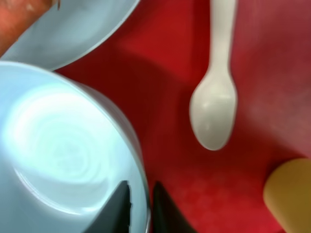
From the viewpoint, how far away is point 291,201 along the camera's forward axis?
15.9cm

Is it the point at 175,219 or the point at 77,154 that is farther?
the point at 77,154

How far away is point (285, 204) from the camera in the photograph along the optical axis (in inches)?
6.40

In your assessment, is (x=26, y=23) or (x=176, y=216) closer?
(x=176, y=216)

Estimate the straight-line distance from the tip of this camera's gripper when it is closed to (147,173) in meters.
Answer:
0.072

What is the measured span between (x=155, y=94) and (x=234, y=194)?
0.115 m

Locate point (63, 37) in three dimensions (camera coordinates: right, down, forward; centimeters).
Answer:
(-5.5, -4.7, 12.1)

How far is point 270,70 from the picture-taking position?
0.158 metres

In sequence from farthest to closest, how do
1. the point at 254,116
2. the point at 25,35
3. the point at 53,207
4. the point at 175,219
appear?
1. the point at 254,116
2. the point at 53,207
3. the point at 25,35
4. the point at 175,219

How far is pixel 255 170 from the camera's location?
18.3cm

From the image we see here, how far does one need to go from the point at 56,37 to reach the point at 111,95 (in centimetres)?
4.8

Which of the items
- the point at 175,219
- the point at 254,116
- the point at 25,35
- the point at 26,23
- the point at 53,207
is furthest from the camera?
the point at 254,116

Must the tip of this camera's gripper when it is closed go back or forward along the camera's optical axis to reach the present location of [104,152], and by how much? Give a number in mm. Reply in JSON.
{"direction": "forward", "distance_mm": 39}

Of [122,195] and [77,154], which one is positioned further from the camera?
[77,154]

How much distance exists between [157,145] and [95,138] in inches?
1.95

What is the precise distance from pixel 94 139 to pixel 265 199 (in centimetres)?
15.8

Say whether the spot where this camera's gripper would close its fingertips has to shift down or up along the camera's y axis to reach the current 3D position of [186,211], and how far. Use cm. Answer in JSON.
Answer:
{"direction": "down", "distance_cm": 4.9}

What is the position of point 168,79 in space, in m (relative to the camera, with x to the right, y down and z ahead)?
(0.009, -0.026, 0.147)

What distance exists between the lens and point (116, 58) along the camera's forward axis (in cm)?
13.6

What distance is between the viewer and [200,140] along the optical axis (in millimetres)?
152

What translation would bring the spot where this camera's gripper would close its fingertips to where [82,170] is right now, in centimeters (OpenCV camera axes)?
(-4.2, 0.2, 4.2)

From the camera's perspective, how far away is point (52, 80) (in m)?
0.112

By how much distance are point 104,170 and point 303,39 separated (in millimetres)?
168

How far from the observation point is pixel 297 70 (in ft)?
0.534

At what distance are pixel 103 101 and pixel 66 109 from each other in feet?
0.083

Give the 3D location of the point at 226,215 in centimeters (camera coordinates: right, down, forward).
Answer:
(6.4, 9.0, 19.3)

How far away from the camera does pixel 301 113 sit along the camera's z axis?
0.573 ft
